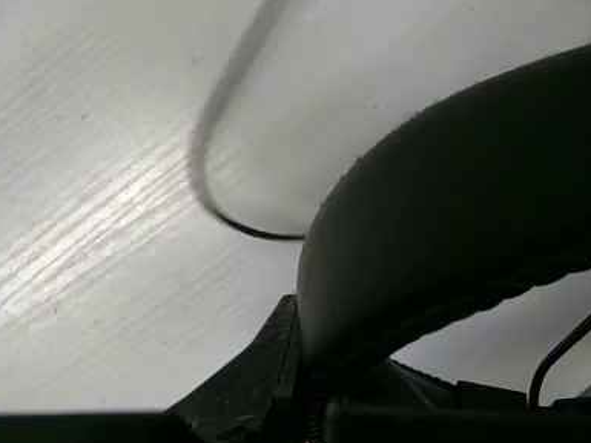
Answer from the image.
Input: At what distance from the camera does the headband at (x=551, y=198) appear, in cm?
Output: 6
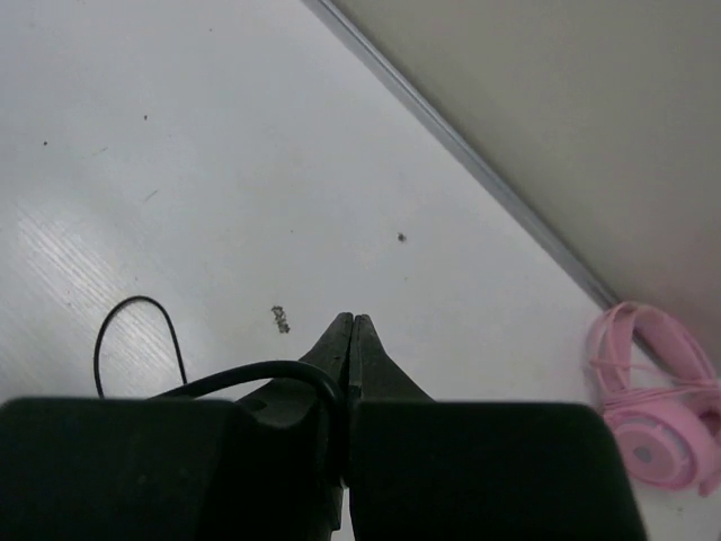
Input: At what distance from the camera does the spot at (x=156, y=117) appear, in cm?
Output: 45
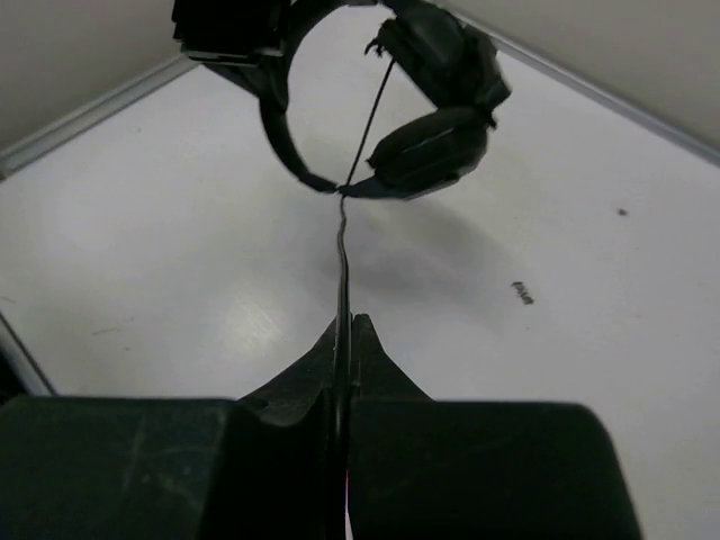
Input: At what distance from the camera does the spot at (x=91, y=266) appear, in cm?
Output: 47
